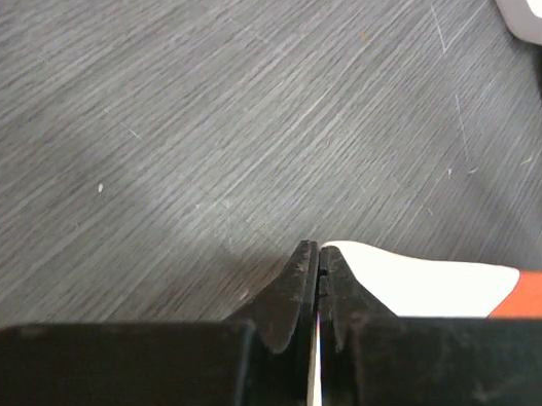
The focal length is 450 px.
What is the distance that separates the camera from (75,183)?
0.509 ft

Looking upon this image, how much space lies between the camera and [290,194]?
0.186 metres

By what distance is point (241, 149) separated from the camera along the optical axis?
0.589 feet

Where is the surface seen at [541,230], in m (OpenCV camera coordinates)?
(0.161, 0.017, 0.247)

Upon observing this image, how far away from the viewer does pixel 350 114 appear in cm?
20.3

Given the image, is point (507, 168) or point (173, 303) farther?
point (507, 168)

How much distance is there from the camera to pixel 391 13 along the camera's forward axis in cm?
22.2

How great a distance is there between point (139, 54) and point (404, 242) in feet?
0.453

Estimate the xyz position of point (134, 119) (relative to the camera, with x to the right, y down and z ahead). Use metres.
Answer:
(-0.048, -0.030, 0.165)

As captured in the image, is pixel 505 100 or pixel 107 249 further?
pixel 505 100

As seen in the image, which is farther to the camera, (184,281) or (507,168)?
(507,168)

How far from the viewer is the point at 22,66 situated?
154 mm

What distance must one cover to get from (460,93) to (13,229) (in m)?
0.214

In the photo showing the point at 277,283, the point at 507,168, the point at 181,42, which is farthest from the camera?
the point at 507,168

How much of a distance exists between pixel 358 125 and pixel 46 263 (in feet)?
0.445

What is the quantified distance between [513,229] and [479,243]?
3.0 centimetres

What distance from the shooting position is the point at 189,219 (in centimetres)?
16.8

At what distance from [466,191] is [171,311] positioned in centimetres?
15.9

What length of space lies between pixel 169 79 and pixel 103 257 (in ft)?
0.226

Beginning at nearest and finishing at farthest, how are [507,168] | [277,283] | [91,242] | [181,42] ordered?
[277,283] < [91,242] < [181,42] < [507,168]

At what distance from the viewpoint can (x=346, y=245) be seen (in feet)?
0.596

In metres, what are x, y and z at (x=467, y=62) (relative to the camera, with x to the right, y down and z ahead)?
(0.111, -0.080, 0.240)

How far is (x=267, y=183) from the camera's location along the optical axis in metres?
0.182
